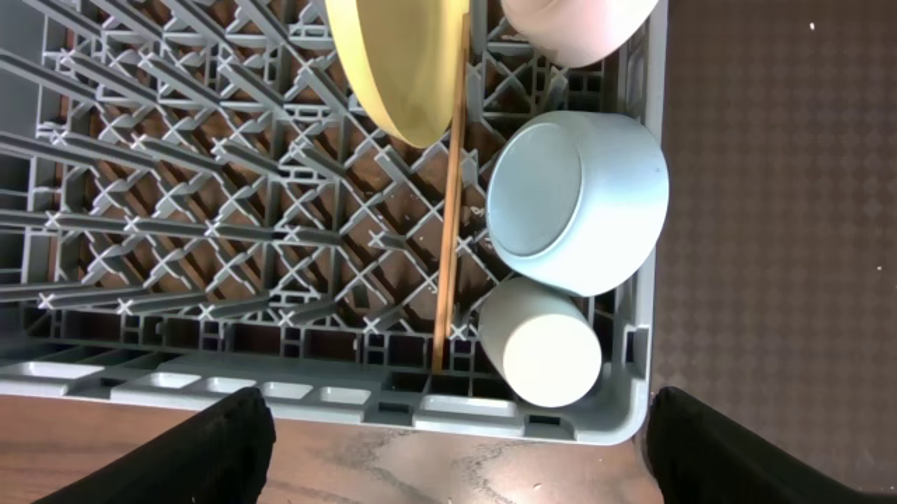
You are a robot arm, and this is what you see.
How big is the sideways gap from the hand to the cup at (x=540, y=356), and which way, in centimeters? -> Should be 5.1 cm to the right.
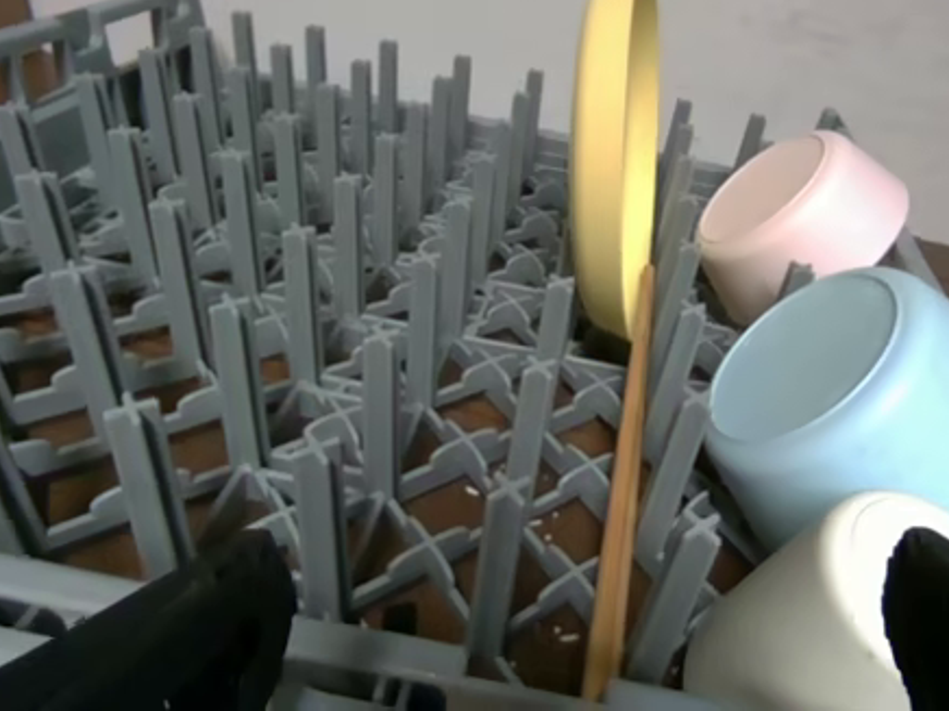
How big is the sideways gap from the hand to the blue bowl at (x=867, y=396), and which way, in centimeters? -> Should be 9.1 cm to the right.
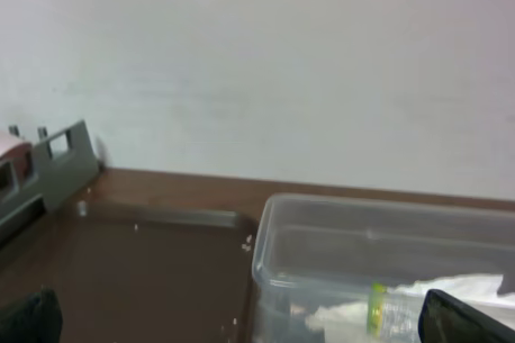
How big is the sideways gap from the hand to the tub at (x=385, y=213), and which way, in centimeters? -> Should be 13.8 cm to the right.
